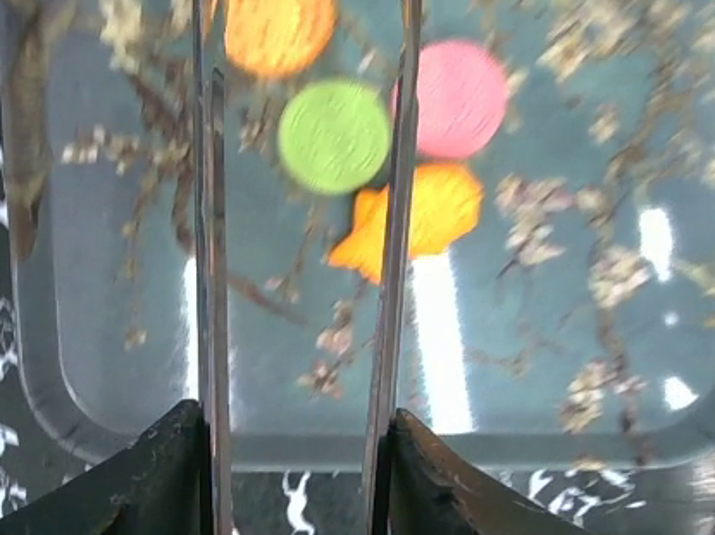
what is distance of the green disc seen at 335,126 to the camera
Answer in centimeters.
26.4 cm
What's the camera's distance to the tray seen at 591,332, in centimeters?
28.2 cm
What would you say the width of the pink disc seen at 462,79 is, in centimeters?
3.5 cm
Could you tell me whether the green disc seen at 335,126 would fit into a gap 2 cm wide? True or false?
False
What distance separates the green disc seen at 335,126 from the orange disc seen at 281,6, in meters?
0.049 m
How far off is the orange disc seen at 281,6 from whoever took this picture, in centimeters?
25.6 cm
